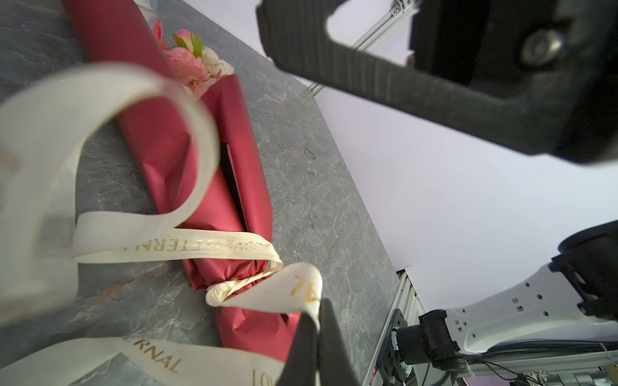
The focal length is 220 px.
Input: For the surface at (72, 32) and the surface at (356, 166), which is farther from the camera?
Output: The surface at (356, 166).
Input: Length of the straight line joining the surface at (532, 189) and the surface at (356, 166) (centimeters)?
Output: 50.0 centimetres.
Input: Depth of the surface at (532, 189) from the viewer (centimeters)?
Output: 60.6 centimetres.
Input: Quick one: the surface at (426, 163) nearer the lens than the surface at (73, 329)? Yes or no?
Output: No.
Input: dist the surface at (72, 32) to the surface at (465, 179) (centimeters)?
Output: 85.7 centimetres.
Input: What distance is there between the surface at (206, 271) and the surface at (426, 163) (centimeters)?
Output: 71.4 centimetres.
